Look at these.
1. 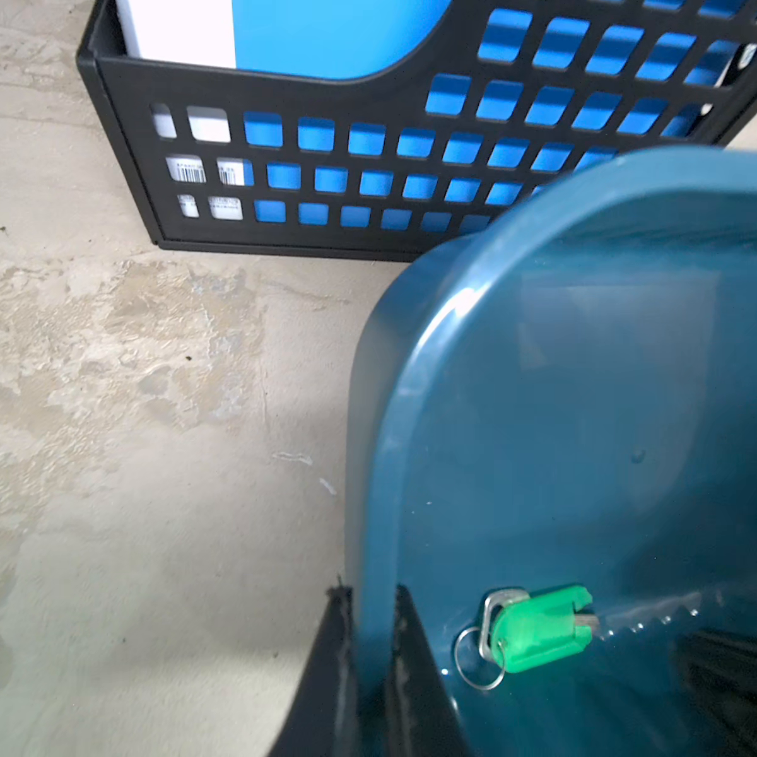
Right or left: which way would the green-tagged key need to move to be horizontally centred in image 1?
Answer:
left
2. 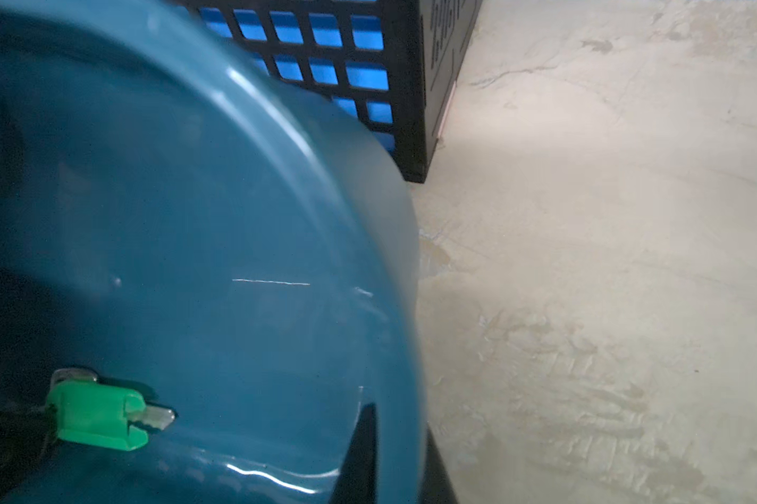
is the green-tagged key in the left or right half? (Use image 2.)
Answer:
left
